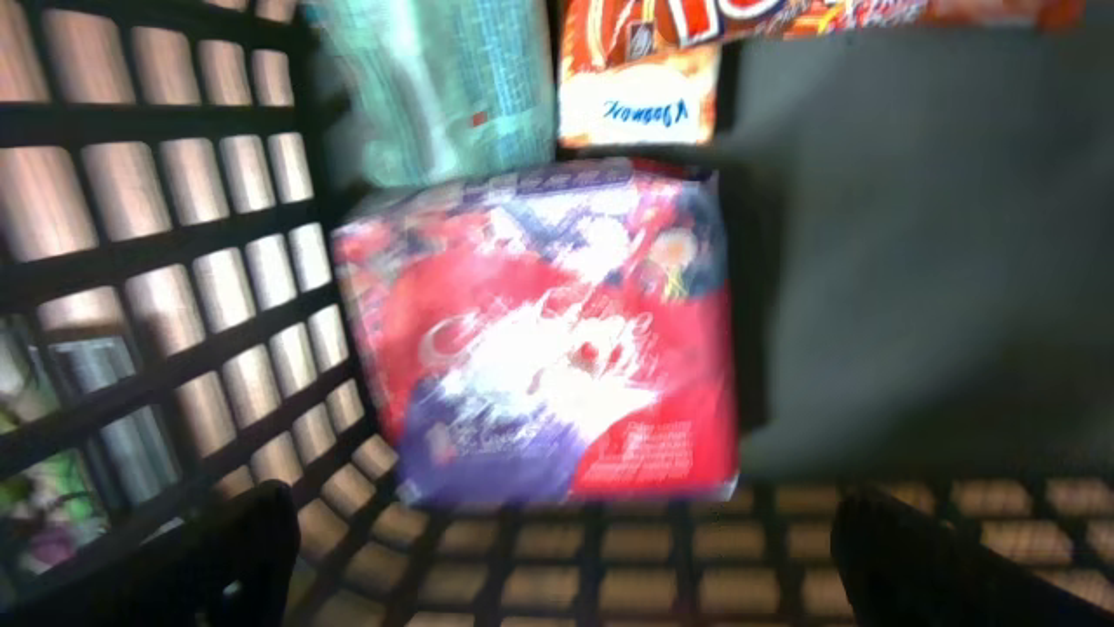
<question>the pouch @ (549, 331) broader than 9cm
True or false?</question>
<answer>true</answer>
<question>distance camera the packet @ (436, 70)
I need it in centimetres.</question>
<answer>17.7cm</answer>
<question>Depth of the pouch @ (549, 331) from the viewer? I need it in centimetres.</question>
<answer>19.3cm</answer>
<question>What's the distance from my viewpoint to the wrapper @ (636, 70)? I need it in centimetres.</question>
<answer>18.7cm</answer>
